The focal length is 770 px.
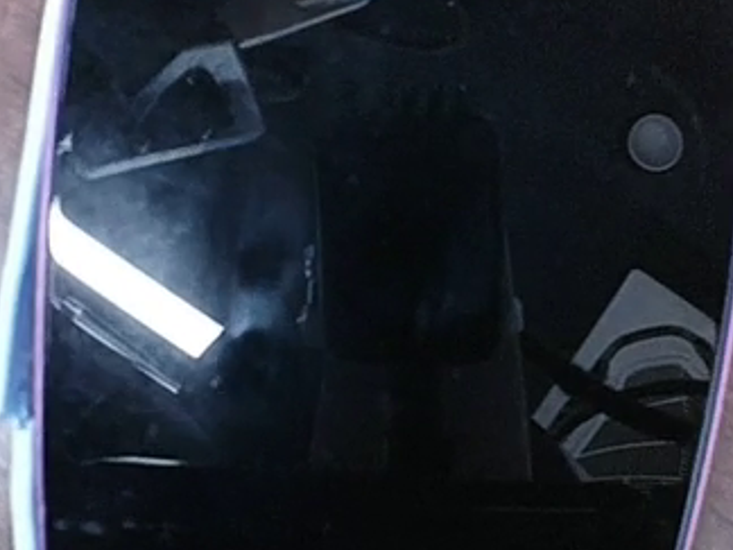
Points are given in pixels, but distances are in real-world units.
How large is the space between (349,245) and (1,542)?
63 mm

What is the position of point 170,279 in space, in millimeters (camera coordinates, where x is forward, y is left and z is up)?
(74, 19, 0)

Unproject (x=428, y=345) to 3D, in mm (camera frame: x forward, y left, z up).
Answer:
(76, -6, -7)

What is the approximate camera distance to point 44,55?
0.270 feet

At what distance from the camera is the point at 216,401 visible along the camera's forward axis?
0.248ft

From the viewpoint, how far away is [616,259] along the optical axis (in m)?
0.076

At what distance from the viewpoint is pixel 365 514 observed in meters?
0.078

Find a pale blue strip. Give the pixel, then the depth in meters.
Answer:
(32, 256), 0.074 meters

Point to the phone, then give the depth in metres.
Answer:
[372,324], 0.076 metres

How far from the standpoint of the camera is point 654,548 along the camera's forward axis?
80mm

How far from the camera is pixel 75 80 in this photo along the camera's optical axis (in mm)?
72

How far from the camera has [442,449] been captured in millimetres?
77

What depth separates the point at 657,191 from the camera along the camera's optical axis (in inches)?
2.95

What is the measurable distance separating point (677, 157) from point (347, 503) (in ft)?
0.163

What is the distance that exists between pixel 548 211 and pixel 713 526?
5.5 cm

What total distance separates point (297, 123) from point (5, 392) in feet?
0.139
